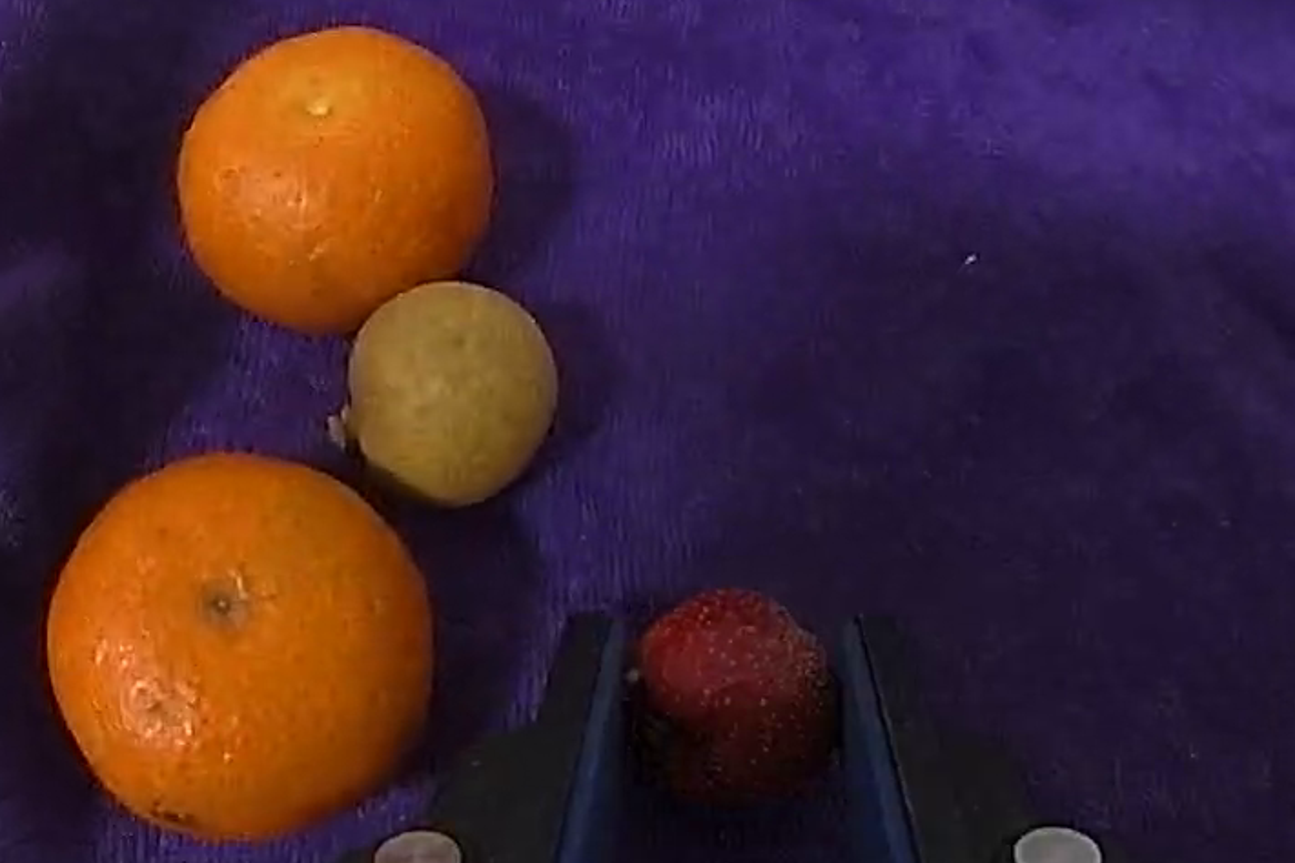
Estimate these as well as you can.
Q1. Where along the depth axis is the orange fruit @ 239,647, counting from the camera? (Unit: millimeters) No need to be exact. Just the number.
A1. 95

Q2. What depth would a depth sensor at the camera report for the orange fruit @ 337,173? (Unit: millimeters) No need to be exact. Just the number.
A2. 122

